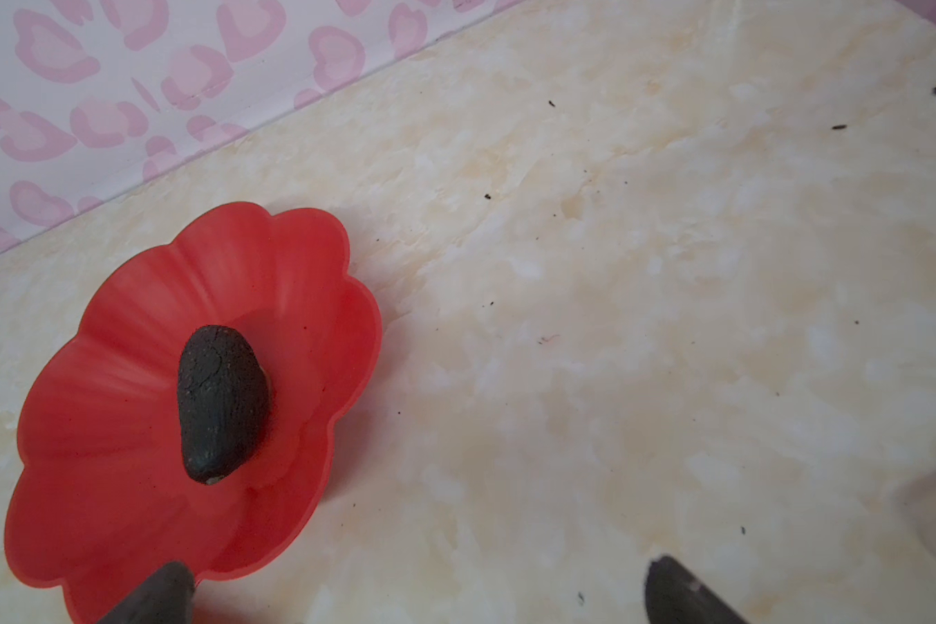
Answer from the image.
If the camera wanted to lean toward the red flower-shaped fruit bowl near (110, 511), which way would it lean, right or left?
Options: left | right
left
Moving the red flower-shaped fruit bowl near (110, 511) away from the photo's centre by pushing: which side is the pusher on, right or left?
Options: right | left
right
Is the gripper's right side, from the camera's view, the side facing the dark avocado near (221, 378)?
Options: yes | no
no
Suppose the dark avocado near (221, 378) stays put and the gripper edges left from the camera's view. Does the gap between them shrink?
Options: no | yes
yes
